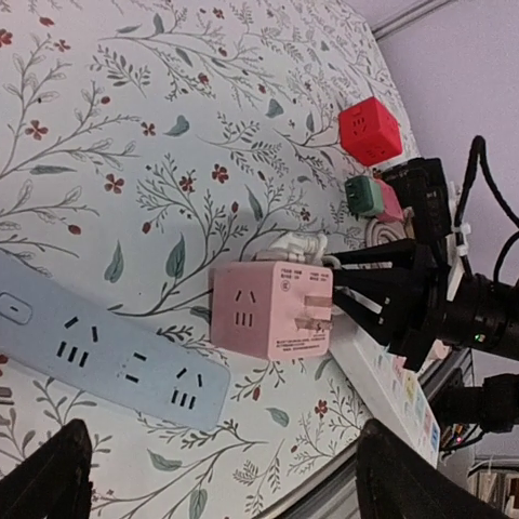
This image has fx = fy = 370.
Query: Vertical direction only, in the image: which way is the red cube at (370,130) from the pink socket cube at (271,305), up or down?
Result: up
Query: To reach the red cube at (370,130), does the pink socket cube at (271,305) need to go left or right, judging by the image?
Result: right
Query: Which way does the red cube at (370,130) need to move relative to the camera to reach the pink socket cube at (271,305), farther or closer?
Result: closer
